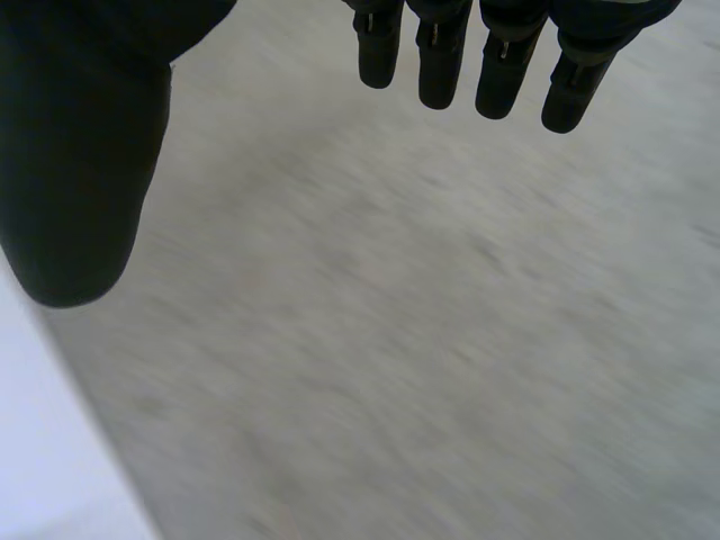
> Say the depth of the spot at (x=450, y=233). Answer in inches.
25.0
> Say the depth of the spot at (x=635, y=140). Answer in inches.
26.2
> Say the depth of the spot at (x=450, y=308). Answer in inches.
24.0
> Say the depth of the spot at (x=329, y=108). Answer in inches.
26.9
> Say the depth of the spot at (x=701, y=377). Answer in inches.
23.0
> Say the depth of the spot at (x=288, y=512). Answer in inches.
21.8
